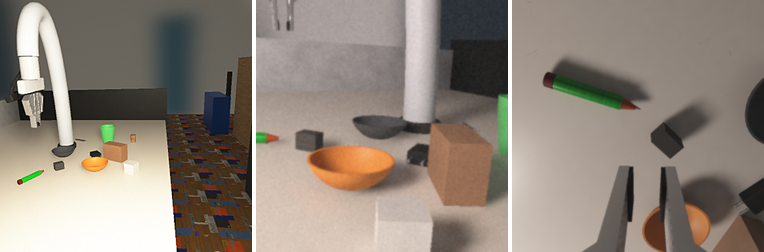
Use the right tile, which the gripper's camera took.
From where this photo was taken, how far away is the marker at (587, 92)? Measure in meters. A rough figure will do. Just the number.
0.26

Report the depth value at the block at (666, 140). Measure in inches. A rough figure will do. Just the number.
11

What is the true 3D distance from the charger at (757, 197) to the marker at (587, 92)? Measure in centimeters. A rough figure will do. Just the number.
28

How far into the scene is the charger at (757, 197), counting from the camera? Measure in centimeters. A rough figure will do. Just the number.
31

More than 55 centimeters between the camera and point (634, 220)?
No

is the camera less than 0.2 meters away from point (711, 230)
No

